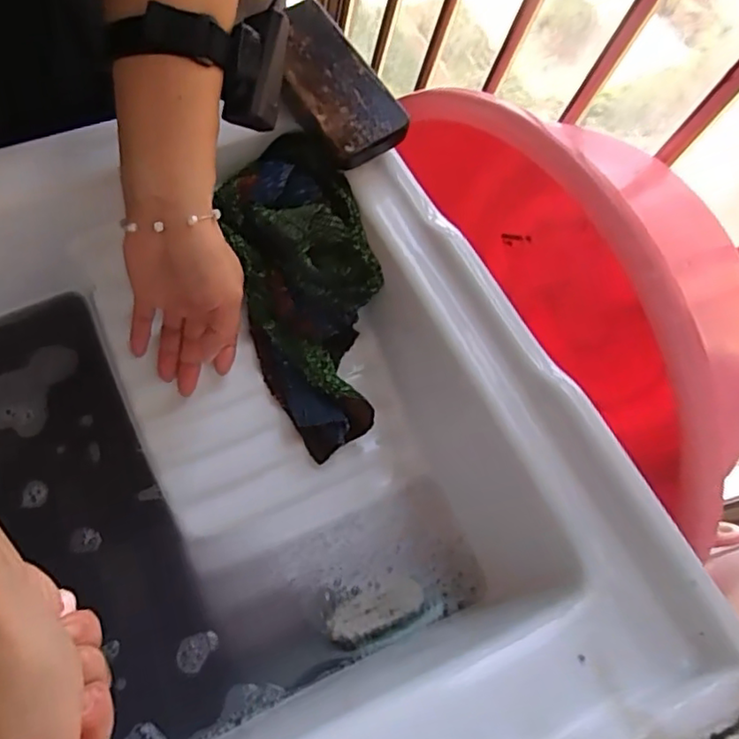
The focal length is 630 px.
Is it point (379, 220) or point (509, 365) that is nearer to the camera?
point (509, 365)

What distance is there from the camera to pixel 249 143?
0.471 meters

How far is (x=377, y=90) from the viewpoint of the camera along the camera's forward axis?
450 millimetres

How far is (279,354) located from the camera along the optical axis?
0.474m

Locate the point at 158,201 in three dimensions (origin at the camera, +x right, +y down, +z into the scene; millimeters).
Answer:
(-124, -99, 352)

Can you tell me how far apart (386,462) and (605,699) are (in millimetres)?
206

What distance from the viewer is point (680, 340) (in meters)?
0.450

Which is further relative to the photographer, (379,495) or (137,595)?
(379,495)

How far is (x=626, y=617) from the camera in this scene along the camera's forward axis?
385mm

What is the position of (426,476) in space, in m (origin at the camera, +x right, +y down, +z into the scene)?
(0.041, 0.080, 0.503)

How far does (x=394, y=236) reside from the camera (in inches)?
18.74

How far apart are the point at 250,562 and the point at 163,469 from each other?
93 mm

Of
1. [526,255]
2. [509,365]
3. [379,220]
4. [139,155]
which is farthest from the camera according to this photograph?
[526,255]

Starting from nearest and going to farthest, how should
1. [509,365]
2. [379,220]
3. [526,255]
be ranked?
[509,365] → [379,220] → [526,255]

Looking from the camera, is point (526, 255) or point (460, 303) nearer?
point (460, 303)

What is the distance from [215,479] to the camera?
18.50 inches

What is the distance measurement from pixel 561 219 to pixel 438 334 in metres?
0.320

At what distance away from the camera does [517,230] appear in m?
0.808

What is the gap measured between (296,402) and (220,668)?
18.8 cm

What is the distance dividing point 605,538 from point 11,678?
320 millimetres

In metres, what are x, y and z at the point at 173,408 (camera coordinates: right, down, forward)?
(-0.150, 0.030, 0.467)

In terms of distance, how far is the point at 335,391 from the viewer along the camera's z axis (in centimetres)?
47.2

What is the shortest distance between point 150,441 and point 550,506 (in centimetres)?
28.1
